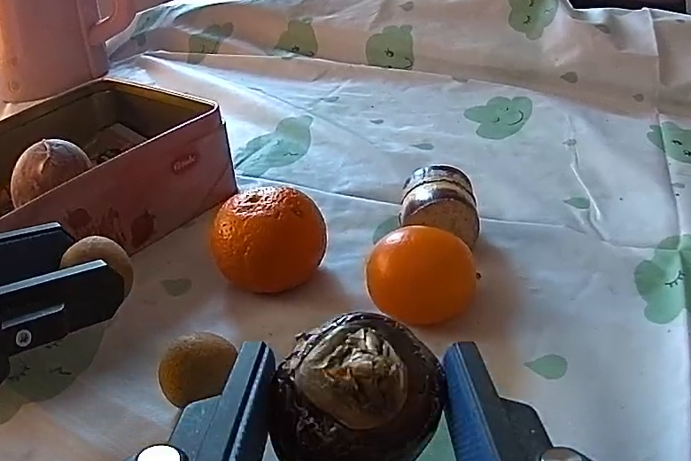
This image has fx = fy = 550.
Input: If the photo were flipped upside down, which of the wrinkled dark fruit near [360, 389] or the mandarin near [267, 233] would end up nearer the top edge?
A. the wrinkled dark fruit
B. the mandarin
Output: A.
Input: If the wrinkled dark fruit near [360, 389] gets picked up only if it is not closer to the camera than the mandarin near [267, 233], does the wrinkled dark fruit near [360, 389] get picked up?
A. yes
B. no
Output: B.
